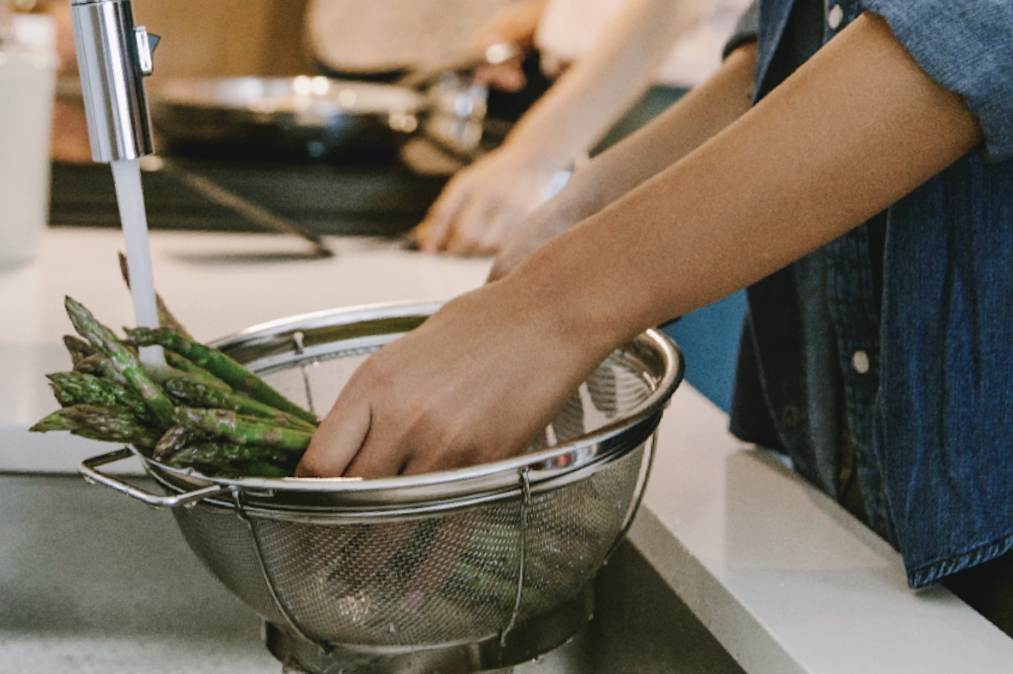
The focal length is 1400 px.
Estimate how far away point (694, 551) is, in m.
0.647
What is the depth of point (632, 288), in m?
0.560
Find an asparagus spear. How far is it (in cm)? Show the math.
Location: (218, 368)
Edge pixels: (139, 327), (315, 419)
Apparent span = √((315 - 139)² + (419 - 327)²) = 199 px
True span ≈ 9.3 cm
Depth = focal length × true span / apparent span = 1400 × 9.3 / 199 = 65.4 cm
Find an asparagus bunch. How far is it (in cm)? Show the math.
Location: (176, 403)
Edge pixels: (52, 374), (307, 445)
Apparent span = √((307 - 52)² + (445 - 374)²) = 265 px
True span ≈ 11.5 cm
Depth = focal length × true span / apparent span = 1400 × 11.5 / 265 = 60.8 cm
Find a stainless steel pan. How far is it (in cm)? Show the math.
Location: (327, 112)
Edge pixels: (154, 117), (485, 99)
Apparent span = √((485 - 154)² + (117 - 99)²) = 331 px
True span ≈ 29.4 cm
Depth = focal length × true span / apparent span = 1400 × 29.4 / 331 = 124.4 cm
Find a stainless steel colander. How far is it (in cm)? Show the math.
Location: (421, 523)
Edge pixels: (89, 478), (640, 491)
Apparent span = √((640 - 89)² + (491 - 478)²) = 551 px
True span ≈ 22.9 cm
Depth = focal length × true span / apparent span = 1400 × 22.9 / 551 = 58.2 cm
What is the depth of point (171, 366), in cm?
64.2
